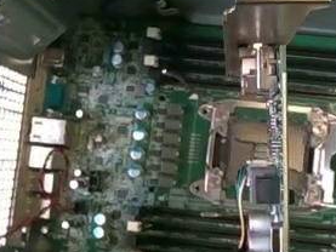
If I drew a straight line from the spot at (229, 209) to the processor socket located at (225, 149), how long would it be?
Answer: The distance is about 4.2 centimetres.
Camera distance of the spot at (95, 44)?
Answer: Looks like 36.2 centimetres.
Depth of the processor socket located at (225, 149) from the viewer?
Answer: Approximately 33.8 centimetres.
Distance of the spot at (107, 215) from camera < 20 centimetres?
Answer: No
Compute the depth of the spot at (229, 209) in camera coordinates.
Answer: Approximately 33.5 centimetres.
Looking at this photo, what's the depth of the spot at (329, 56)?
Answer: I'd estimate 33.2 centimetres.
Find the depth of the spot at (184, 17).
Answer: Roughly 34.7 centimetres from the viewpoint.
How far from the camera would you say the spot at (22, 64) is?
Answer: Depth: 31.8 centimetres.
